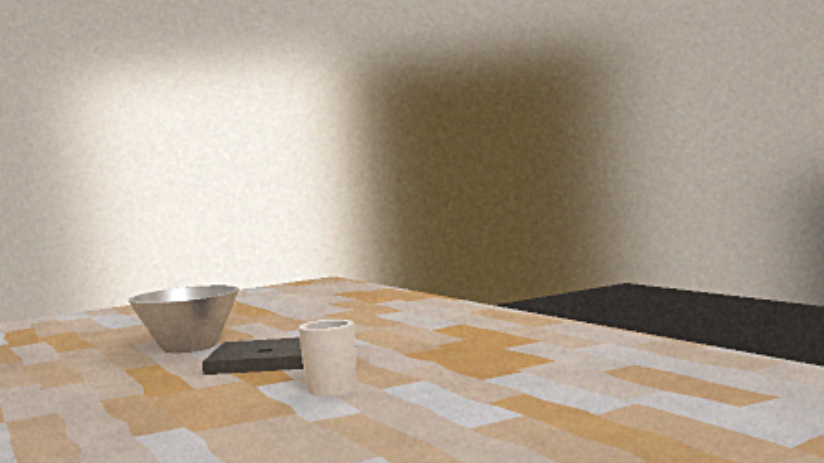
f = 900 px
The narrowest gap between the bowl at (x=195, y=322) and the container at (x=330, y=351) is 20 cm.
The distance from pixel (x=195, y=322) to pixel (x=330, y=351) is 26 cm.
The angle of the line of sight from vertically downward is 85°.
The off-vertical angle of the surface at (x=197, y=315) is 27°.
